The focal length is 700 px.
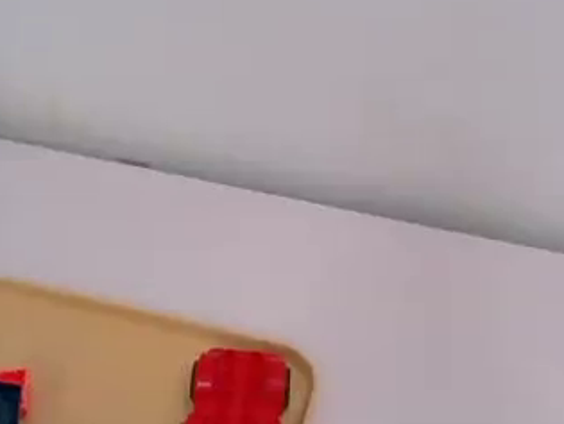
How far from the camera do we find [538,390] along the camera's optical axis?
1.512 feet

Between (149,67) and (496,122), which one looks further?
(149,67)

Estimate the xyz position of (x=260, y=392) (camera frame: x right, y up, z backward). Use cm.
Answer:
(-1.3, -10.9, -41.8)

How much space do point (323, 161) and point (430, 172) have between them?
0.095 m

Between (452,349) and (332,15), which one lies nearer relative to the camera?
(452,349)

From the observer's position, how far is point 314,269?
0.550 meters

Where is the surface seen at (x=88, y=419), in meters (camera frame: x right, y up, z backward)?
(-0.119, -0.128, -0.430)

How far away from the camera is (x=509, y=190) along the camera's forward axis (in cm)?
58.6

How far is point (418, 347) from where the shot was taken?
1.605 feet

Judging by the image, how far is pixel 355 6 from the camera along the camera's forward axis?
0.534 meters

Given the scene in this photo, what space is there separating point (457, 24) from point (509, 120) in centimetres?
8.9

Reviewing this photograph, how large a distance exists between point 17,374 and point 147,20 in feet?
1.001

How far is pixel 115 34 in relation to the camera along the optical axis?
607 mm

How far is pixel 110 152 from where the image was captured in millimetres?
683

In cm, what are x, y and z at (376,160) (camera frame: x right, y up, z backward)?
(8.2, 4.4, -60.6)

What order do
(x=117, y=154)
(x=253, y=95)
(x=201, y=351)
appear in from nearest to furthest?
(x=201, y=351) < (x=253, y=95) < (x=117, y=154)

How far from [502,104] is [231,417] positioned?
321mm

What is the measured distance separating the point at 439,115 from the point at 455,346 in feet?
0.623

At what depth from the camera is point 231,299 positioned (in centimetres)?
52.0

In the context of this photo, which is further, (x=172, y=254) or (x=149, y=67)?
(x=149, y=67)

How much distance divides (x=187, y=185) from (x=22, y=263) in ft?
0.513

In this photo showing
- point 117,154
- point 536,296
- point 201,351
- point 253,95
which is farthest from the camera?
point 117,154

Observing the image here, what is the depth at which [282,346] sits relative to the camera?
0.471 metres
